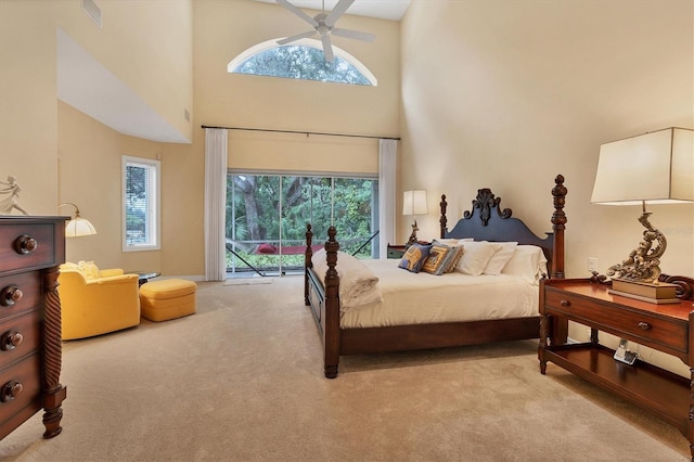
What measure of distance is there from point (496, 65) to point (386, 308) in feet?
10.5

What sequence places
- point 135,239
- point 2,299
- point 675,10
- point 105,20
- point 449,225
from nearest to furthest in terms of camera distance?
point 2,299, point 675,10, point 105,20, point 449,225, point 135,239

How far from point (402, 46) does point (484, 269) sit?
543 cm

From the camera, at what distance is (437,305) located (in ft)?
8.50

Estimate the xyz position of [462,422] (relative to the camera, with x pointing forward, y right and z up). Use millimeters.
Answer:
(1839, 653, -1082)

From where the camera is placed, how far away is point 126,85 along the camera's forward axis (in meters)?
3.53

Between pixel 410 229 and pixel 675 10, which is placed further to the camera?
pixel 410 229

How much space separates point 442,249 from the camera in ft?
10.7

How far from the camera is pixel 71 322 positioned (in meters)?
3.02

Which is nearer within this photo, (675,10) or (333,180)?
(675,10)

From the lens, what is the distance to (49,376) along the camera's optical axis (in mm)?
1648

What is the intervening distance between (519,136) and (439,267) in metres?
1.68

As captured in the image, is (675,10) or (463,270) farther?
(463,270)

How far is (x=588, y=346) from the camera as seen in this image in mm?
2521

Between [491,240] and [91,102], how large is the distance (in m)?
5.17

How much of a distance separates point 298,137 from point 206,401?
5.24 meters

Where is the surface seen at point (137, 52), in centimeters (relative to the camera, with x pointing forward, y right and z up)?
(373, -241, 205)

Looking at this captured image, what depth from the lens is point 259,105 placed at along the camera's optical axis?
626 centimetres

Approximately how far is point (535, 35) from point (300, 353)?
12.4 feet

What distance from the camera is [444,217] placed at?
4.76 m

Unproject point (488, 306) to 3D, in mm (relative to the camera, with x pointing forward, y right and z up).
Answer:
(2684, 1168, -622)

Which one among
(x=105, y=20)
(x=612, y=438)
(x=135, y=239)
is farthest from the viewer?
(x=135, y=239)

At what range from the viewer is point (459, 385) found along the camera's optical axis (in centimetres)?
225
